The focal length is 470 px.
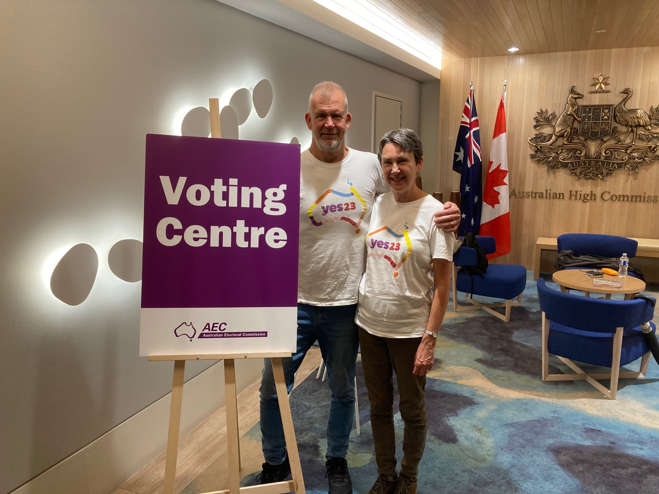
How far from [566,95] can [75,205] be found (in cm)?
616

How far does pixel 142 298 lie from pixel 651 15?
206 inches

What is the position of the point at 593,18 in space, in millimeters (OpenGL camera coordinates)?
(2568, 2228, -4551)

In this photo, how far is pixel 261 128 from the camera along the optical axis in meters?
3.27

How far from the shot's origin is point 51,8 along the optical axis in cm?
181

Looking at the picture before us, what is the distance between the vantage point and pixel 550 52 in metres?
6.11

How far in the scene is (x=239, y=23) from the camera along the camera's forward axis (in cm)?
300

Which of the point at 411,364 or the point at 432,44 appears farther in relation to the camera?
the point at 432,44

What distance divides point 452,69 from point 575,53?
1554mm

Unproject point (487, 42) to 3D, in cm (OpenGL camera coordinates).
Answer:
(191, 246, -562)

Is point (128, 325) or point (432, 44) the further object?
point (432, 44)

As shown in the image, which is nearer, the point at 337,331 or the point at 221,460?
the point at 337,331

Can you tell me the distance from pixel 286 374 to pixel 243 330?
0.50m

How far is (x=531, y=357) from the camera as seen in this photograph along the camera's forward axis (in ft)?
12.2

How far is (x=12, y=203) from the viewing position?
173 centimetres

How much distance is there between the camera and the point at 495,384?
3.25m

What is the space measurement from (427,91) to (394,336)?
19.7 feet

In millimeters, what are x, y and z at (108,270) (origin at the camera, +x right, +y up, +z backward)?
(-1010, -106, -2139)

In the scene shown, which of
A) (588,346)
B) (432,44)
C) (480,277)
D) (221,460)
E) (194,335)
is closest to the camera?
(194,335)

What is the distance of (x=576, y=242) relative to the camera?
522 centimetres

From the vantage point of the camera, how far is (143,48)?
2246 mm

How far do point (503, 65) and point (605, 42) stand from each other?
1235mm

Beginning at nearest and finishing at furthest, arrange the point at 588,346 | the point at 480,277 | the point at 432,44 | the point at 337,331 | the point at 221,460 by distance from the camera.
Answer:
the point at 337,331 < the point at 221,460 < the point at 588,346 < the point at 480,277 < the point at 432,44
